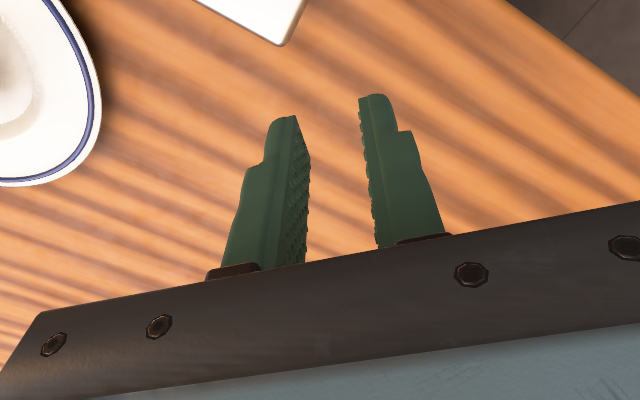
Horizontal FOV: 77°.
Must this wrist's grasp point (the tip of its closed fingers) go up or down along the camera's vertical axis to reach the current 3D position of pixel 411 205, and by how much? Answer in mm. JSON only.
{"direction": "down", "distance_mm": 27}

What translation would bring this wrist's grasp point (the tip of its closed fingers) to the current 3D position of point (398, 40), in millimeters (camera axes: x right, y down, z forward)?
(64, -113, 204)

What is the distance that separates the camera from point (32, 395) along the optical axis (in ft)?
0.21

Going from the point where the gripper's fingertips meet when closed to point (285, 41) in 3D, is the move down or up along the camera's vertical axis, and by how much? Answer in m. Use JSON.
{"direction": "up", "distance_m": 0.093}

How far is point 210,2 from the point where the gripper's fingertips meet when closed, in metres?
0.19

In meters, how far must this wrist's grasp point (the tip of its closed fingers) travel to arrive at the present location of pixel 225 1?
0.19

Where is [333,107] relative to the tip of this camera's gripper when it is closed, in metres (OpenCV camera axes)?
(0.008, -0.064, 0.244)

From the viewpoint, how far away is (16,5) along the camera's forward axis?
1.063 feet

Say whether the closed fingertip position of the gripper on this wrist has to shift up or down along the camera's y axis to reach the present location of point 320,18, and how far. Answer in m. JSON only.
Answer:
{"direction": "up", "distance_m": 0.128}

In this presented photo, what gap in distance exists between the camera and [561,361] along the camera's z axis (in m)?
0.05

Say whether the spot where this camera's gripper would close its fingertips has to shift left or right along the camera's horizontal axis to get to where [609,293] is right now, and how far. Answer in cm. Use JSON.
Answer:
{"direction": "right", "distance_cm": 3.1}

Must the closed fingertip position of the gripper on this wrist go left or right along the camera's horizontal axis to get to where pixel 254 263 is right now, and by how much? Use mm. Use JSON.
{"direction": "left", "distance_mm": 19}

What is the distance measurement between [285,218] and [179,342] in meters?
0.05

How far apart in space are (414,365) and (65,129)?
43.8 centimetres

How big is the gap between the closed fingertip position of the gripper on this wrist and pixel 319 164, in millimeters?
286

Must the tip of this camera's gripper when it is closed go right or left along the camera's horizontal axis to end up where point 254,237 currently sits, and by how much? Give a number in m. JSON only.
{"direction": "left", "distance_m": 0.021}

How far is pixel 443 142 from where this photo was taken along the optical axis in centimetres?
41.8

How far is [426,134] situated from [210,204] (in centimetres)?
25.4

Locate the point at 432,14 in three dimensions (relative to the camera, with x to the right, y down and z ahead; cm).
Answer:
(9.5, -15.6, 34.1)

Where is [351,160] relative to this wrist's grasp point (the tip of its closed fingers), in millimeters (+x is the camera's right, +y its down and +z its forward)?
(29, -16, 282)
